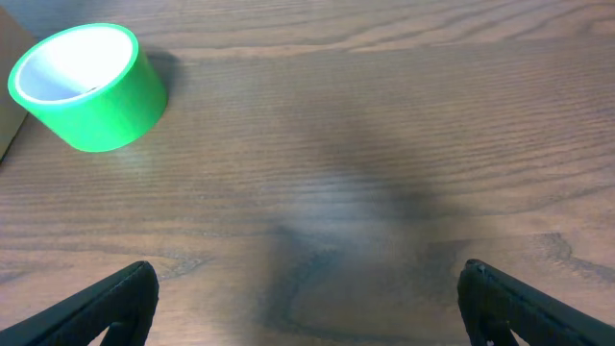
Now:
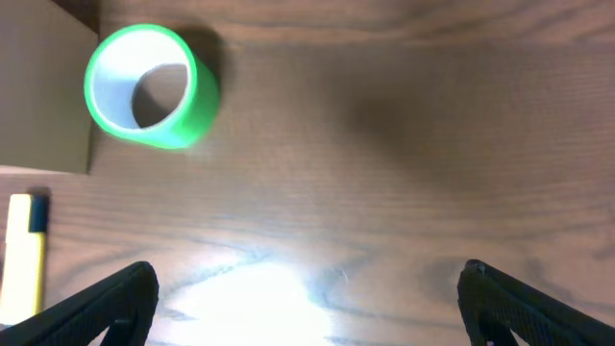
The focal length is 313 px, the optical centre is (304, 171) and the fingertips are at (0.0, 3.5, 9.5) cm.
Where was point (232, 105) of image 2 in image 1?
[179, 109]
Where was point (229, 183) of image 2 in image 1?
[163, 180]
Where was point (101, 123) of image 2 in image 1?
[17, 98]
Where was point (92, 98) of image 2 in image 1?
[16, 78]
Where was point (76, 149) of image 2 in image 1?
out of view
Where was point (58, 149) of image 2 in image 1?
out of view
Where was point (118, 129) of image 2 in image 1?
[36, 102]
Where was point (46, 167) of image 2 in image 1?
out of view
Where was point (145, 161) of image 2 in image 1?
[68, 166]
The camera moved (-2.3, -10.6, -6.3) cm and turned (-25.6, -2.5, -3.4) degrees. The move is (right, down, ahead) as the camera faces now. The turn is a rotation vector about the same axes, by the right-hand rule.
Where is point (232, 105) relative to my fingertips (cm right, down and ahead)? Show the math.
In image 1: (179, 109)
Lens distortion: small
Corrected for the turn = (179, 109) rotated by (25.6, 2.5, 3.4) degrees = (178, -70)
Shift in y = -70 - 105 = -175 px
Pixels from centre = -70 - 171 = -241 px
Depth = (focal length · move down - pixels from centre · move ahead) / shift = (313 · (-10.6) - (-241) · (-6.3)) / (-175) = (-3317.8 - 1518.3) / (-175) = -4836.1 / (-175) = 27.6 cm
Right of the camera = (x - centre x) · depth / focal length = (232 - 304) · 27.6 / 313 = -6.3 cm
Down from the camera = (y - centre y) · depth / focal length = (105 - 171) · 27.6 / 313 = -5.8 cm
Offset = (right, down, depth) - fingertips = (-6.3, -5.8, 27.6) - (0.0, 3.5, 9.5) = (-6.3, -9.3, 18.1) cm
Would the fingertips close on that exact spot? no
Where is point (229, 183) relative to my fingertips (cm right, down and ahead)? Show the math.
In image 1: (163, 180)
Lens distortion: small
Corrected for the turn = (163, 180) rotated by (25.6, 2.5, 3.4) degrees = (170, 24)
Shift in y = 24 - 183 = -159 px
Pixels from centre = 24 - 171 = -147 px
Depth = (focal length · move down - pixels from centre · move ahead) / shift = (313 · (-10.6) - (-147) · (-6.3)) / (-159) = (-3317.8 - 926.1) / (-159) = -4243.9 / (-159) = 26.7 cm
Right of the camera = (x - centre x) · depth / focal length = (229 - 304) · 26.7 / 313 = -6.4 cm
Down from the camera = (y - centre y) · depth / focal length = (183 - 171) · 26.7 / 313 = 1.0 cm
Offset = (right, down, depth) - fingertips = (-6.4, 1.0, 26.7) - (0.0, 3.5, 9.5) = (-6.4, -2.5, 17.2) cm
Would the fingertips close on that exact spot? no
